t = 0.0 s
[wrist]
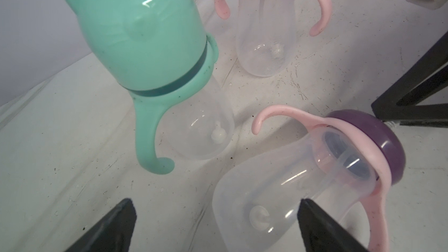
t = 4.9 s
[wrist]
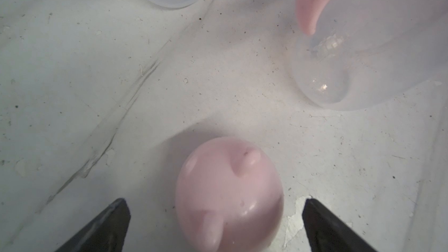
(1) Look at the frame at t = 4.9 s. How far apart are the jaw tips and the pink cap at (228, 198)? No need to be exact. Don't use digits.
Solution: Fifteen millimetres
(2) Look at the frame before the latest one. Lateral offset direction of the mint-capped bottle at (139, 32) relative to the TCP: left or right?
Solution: Left
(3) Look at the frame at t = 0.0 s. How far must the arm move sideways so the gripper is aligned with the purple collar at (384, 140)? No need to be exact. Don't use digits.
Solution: Right by one hundred seventeen millimetres
